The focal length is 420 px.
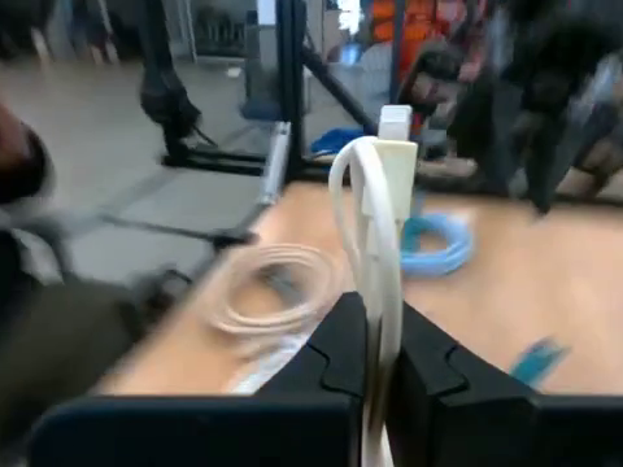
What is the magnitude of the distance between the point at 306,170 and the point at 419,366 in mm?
751

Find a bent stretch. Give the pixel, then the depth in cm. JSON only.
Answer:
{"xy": [374, 305], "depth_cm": 8.4}

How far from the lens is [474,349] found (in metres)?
0.401

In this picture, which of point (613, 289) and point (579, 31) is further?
point (613, 289)

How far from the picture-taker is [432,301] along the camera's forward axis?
470 millimetres

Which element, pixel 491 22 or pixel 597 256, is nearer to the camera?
pixel 491 22

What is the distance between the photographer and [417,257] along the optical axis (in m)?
0.510

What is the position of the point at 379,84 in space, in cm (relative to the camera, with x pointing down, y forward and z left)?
(-100.8, 283.0, -46.4)

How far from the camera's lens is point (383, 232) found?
7.9cm

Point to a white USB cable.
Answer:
(377,209)

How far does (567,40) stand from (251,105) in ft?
10.830

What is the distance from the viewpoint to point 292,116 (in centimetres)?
73.6

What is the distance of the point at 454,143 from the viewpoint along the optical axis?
1.021 feet

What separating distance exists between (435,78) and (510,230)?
1.304 feet

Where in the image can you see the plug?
[396,125]

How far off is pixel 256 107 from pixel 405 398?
3.493 m

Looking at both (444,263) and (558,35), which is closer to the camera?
(558,35)

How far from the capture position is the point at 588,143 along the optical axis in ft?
0.919

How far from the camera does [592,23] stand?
25.0 cm

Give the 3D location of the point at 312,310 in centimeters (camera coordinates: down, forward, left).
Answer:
(7.6, 41.1, -0.1)
